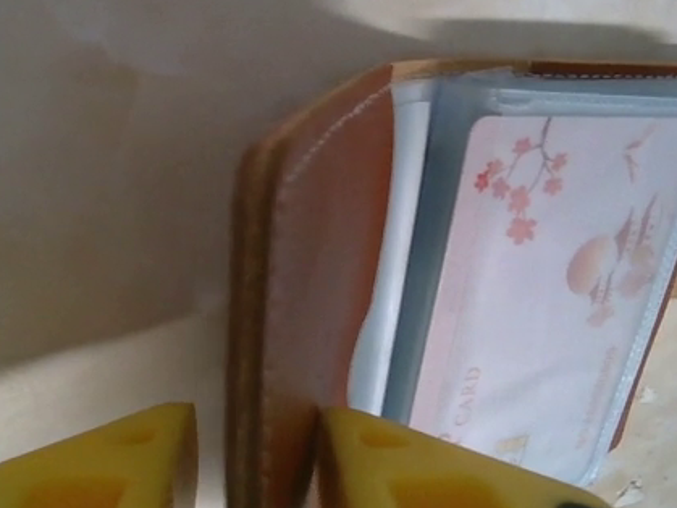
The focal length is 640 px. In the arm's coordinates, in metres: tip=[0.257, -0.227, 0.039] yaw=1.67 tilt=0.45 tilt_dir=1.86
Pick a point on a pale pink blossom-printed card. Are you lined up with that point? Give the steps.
Pale pink blossom-printed card: at (566, 207)
Spot straight below the gripper: (258, 436)
Error right in the image: about 0.061 m
Error up in the image: about 0.026 m
Image right, in the arm's axes = (cos(yaw), sin(yaw)) = (cos(1.67), sin(1.67)) = (-0.099, 0.995)
Image up, in the arm's axes = (-sin(yaw), cos(yaw)) = (-0.995, -0.099)
Move = error right * image right + error up * image up = 0.061 * (-0.099, 0.995) + 0.026 * (-0.995, -0.099) = (-0.032, 0.058) m
New position = tip + move = (0.257, -0.227) + (-0.032, 0.058) = (0.225, -0.169) m
Distance to move = sqrt((-0.032)^2 + 0.058^2) = 0.066 m
Lined up (within 0.02 m)? 0.066 >= 0.02, so no
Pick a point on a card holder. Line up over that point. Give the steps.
Card holder: at (325, 194)
Spot straight below the gripper: (258, 436)
Error right in the image: about 0.010 m
Error up in the image: about 0.036 m
Image right, in the arm's axes = (cos(yaw), sin(yaw)) = (cos(1.67), sin(1.67)) = (-0.099, 0.995)
Image up, in the arm's axes = (-sin(yaw), cos(yaw)) = (-0.995, -0.099)
Move = error right * image right + error up * image up = 0.010 * (-0.099, 0.995) + 0.036 * (-0.995, -0.099) = (-0.037, 0.006) m
New position = tip + move = (0.257, -0.227) + (-0.037, 0.006) = (0.220, -0.221) m
Distance to move = sqrt((-0.037)^2 + 0.006^2) = 0.037 m
Lined up before the move (within 0.02 m)? 0.037 >= 0.02, so no
